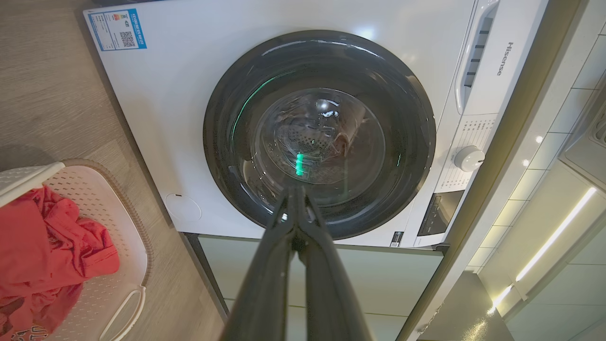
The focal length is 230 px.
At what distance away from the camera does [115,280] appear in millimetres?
436

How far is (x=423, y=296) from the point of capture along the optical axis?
2.647 feet

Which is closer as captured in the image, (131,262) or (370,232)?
(131,262)

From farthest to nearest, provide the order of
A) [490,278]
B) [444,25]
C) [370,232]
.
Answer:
[490,278] > [370,232] > [444,25]

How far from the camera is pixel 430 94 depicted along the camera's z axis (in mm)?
412

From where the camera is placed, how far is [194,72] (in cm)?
44.8

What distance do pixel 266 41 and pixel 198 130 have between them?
0.822ft

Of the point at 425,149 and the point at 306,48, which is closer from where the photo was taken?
the point at 306,48

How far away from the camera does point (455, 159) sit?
0.480 m

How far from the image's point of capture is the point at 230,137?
0.486m

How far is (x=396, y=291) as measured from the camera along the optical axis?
79.5cm

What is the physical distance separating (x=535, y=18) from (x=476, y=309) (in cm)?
157.1

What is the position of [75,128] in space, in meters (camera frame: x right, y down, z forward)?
(-0.451, -0.071, 0.443)

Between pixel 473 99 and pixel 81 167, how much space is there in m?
0.654

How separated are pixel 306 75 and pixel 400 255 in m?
0.583

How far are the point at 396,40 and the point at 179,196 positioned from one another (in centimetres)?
63.3

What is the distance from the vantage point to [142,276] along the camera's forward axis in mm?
449

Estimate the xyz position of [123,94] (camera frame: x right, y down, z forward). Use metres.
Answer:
(-0.393, -0.152, 0.498)

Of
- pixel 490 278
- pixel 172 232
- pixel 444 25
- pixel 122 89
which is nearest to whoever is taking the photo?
pixel 444 25

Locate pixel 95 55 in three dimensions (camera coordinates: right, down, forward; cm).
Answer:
(-43.8, -22.9, 47.0)

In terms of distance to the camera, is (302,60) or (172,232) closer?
(302,60)

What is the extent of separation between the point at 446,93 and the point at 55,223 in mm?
698

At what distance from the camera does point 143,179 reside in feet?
2.051
